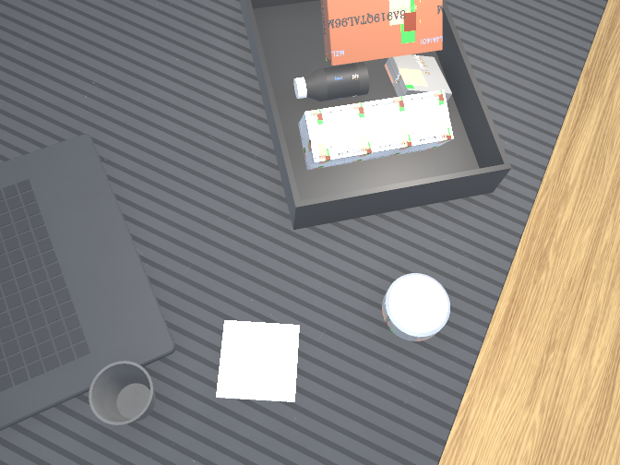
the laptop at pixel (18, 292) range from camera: 78 cm
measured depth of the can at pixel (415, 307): 78 cm
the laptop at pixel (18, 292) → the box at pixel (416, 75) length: 62 cm
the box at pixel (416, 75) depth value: 90 cm
